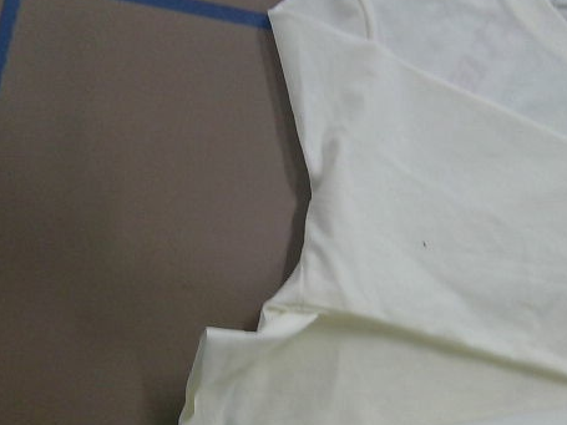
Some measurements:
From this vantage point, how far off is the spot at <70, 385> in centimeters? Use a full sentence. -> Along the camera's viewing axis, the spot at <70, 385> is 30 centimeters out.
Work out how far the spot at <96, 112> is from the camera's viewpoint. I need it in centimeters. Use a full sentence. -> The distance between the lens and the spot at <96, 112> is 33 centimeters.
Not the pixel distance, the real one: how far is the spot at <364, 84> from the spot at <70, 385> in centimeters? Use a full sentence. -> The distance separating the spot at <364, 84> and the spot at <70, 385> is roughly 24 centimeters.
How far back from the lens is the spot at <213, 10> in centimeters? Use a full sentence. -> The spot at <213, 10> lies at roughly 36 centimeters from the camera.
